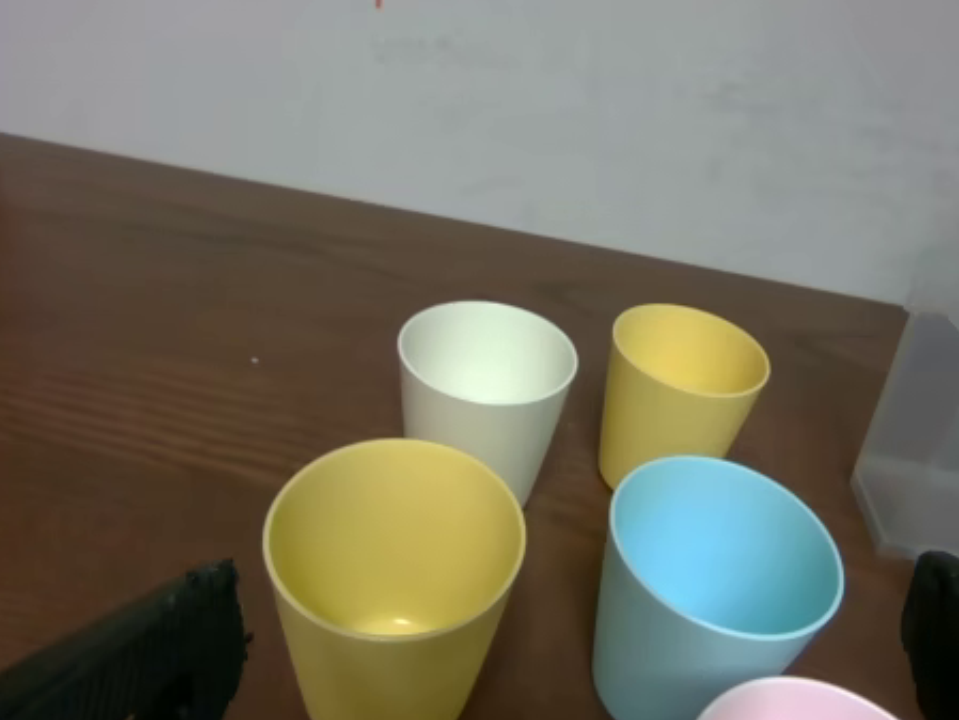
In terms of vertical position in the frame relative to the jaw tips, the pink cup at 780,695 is further down.
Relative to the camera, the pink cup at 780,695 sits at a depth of 201 mm.
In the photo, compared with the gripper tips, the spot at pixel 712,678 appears lower.
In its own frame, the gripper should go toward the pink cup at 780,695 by 65 mm to the right and 107 mm down.
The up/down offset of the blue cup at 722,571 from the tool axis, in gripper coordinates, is 126 mm down.
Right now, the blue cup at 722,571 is 195 mm from the gripper tips.
